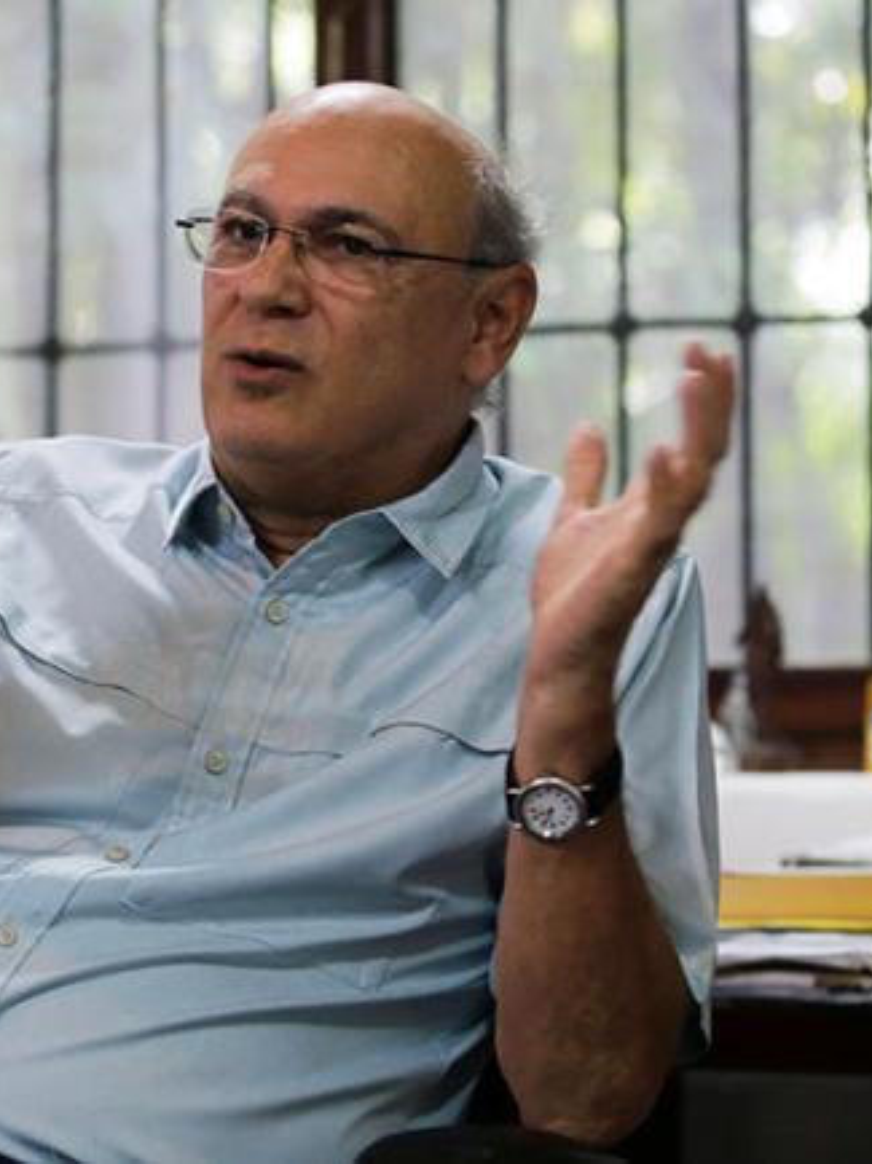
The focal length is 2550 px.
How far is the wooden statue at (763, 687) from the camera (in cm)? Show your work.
Opposite edges: (754, 583), (779, 769)
True span ≈ 20.7 cm
Span in pixels = √((779 - 754)² + (769 - 583)²) = 188 px
Depth = focal length · true span / span in pixels = 2550 · 20.7 / 188 = 280.8 cm
